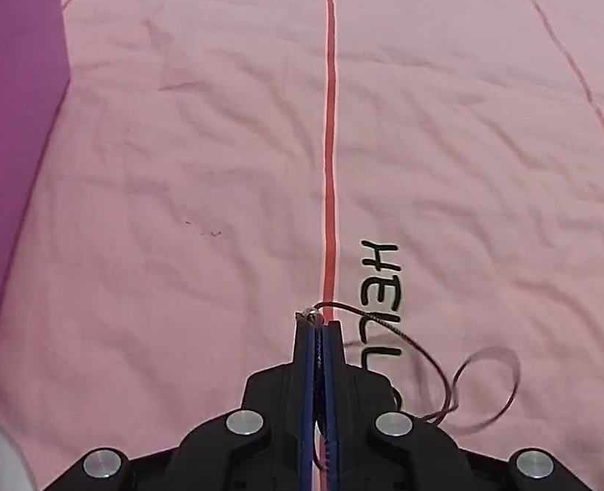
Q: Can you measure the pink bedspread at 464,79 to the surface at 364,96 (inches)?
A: 3.7
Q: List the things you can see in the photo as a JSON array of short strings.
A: ["black gripper with blue-lined jaws", "thin dark cord", "pink cloth with red stripes", "dark lettering", "purple object", "pale rounded object at the lower left edge"]
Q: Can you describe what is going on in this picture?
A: A black gripper with blue-lined jaws is holding a thin dark cord above a wrinkled pink cloth. The cloth has red stripes, and dark handwritten-looking letters appear on it beside the gripper. A purple object stands at the left edge.
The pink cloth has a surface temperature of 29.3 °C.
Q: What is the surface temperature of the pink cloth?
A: The pink cloth has a surface temperature of 29.3 °C.
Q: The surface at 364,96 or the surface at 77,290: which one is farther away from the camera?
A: surface at 364,96
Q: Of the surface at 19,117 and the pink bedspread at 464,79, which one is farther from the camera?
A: pink bedspread at 464,79
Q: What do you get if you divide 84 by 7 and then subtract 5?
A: You get 7, because 84 divided by 7 is 12 and 12 minus 5 is 7.
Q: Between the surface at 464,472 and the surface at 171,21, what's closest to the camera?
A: surface at 464,472
